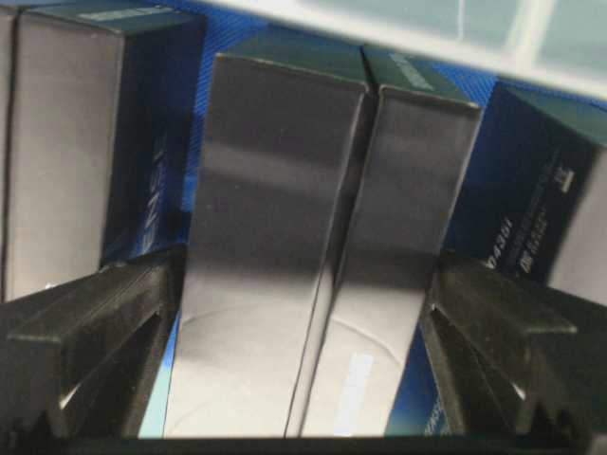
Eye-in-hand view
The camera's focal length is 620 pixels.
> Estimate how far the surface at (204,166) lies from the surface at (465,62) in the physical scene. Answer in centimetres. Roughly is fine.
11
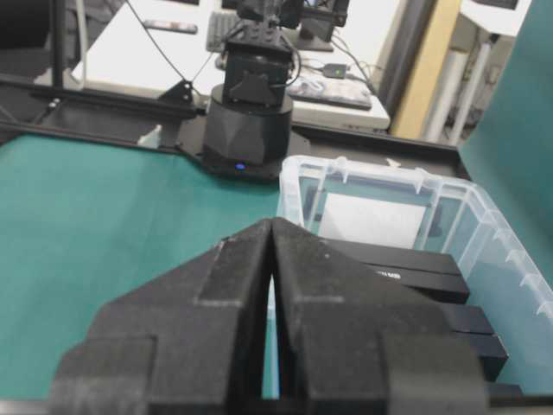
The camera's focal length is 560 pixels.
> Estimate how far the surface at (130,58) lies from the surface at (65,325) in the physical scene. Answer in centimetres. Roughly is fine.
82
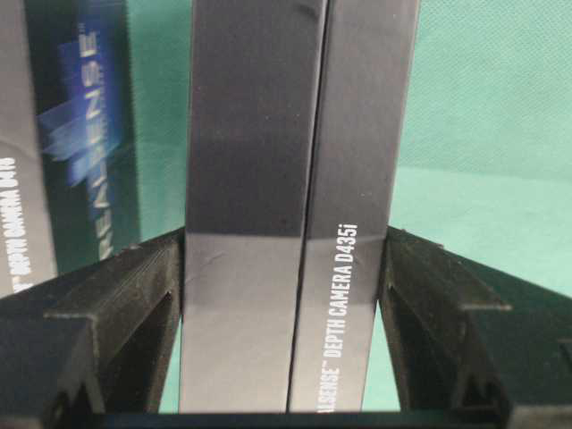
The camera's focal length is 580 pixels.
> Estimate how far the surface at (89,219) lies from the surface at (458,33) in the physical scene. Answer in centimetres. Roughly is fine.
15
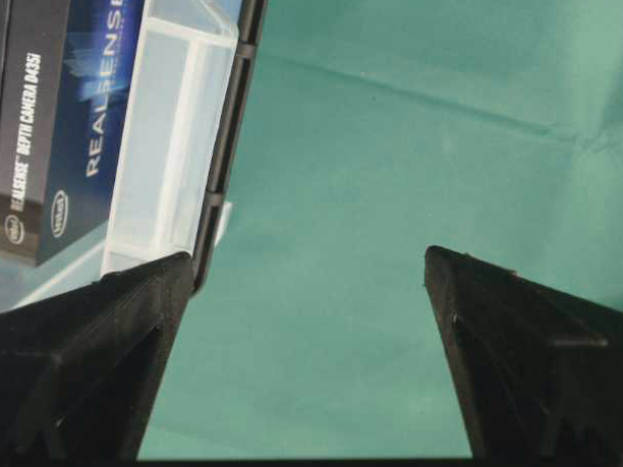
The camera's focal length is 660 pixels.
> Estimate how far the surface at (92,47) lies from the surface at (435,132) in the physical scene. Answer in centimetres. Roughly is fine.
17
